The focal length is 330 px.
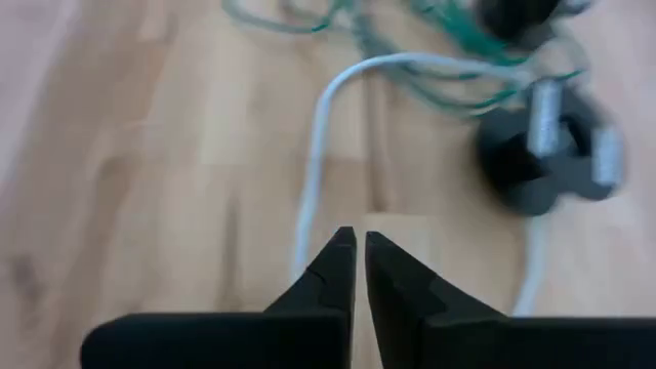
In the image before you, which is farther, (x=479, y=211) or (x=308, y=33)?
(x=308, y=33)

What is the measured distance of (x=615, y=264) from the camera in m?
0.191

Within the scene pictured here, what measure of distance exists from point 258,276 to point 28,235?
101 mm

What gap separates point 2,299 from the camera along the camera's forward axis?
5.19 inches

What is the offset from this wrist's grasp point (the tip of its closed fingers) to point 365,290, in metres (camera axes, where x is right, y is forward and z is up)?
(0.007, 0.050, -0.032)

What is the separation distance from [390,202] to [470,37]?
149mm

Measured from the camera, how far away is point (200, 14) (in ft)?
0.680

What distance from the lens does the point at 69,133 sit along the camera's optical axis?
0.163m

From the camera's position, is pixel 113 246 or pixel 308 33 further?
pixel 308 33

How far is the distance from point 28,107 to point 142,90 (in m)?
0.053

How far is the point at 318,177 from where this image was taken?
0.585ft

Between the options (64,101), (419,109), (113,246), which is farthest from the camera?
(419,109)

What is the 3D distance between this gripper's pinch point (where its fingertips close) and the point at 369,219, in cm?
6.6

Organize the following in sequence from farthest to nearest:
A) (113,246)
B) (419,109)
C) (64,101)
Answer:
1. (419,109)
2. (64,101)
3. (113,246)

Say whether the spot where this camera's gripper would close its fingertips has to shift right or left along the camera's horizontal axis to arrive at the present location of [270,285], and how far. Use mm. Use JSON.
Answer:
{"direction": "left", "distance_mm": 38}

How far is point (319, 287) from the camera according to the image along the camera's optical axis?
6.6cm

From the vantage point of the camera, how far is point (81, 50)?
0.597 ft

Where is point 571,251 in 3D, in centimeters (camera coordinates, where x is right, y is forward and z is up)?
(13.9, 18.9, -3.7)

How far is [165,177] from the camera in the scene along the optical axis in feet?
0.535

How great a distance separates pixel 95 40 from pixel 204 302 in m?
0.160

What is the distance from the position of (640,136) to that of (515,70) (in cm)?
10.2

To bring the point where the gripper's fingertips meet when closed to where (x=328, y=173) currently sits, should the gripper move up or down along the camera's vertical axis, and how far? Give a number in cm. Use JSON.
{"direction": "up", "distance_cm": 2.5}

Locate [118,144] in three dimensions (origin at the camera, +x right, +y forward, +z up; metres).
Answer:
(-0.106, 0.165, 0.021)

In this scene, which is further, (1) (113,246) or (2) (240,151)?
(2) (240,151)

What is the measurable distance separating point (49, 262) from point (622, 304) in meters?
0.286

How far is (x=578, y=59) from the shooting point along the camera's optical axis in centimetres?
25.8

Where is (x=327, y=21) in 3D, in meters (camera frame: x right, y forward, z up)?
(-0.002, 0.224, 0.112)
